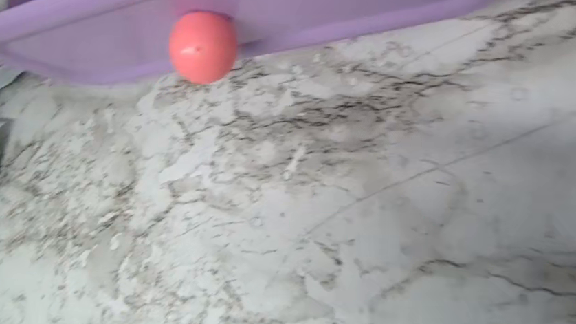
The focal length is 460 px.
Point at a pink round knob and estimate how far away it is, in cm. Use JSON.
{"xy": [205, 46], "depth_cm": 15.3}
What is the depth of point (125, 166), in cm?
30.0
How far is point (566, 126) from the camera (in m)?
0.188
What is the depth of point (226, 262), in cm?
24.2
